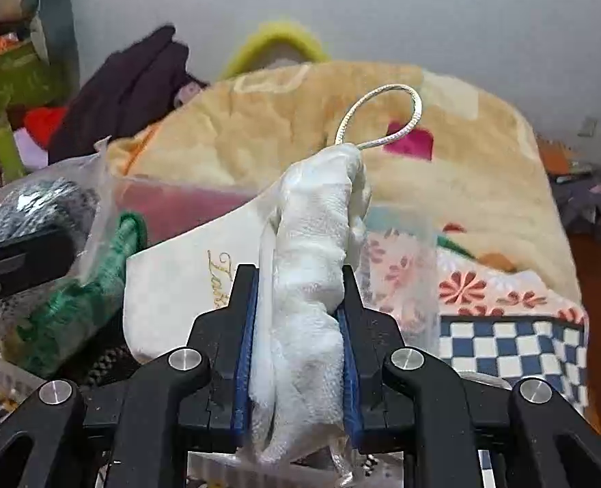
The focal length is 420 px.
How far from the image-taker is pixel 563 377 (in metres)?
0.225

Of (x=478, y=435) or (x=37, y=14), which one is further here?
(x=37, y=14)

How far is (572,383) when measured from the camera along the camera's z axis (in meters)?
0.230

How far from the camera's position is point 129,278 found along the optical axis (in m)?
0.148

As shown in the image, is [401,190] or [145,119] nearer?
[401,190]

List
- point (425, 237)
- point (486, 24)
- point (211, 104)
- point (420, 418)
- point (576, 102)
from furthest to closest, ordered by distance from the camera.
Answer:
point (576, 102), point (486, 24), point (211, 104), point (425, 237), point (420, 418)

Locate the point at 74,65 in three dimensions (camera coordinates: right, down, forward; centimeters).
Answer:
(-99.5, -74.6, 153.5)

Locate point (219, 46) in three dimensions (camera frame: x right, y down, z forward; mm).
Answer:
(-308, -739, 1454)

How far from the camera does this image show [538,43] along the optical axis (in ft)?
4.101

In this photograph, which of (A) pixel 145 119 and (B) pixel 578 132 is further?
(B) pixel 578 132

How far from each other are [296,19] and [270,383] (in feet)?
4.938

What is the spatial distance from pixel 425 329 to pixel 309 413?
105 millimetres

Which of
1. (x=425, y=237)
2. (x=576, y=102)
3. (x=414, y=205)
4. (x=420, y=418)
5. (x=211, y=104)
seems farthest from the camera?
(x=576, y=102)

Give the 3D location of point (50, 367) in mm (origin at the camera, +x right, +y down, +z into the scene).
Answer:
(-126, 68, 184)

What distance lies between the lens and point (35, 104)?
1375 mm

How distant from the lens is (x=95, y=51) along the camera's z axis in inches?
59.56

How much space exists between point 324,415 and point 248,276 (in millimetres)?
43

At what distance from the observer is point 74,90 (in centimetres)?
161.9

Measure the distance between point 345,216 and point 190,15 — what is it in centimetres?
157.8

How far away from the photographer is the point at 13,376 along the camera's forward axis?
0.155 m

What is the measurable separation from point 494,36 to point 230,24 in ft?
3.222

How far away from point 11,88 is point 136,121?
3.095ft

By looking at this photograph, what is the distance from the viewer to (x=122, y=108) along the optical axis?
2.565 feet
